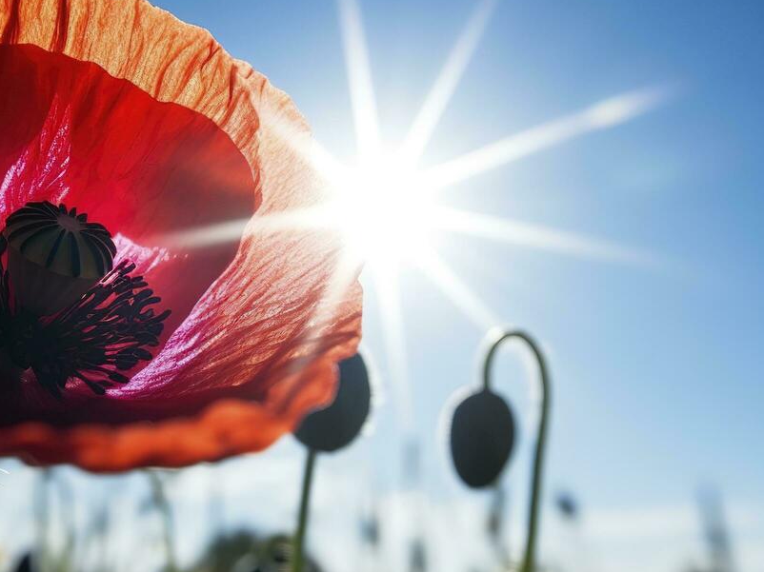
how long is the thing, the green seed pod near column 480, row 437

16 mm

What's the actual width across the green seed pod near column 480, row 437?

10 mm

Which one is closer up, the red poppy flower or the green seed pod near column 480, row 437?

the red poppy flower

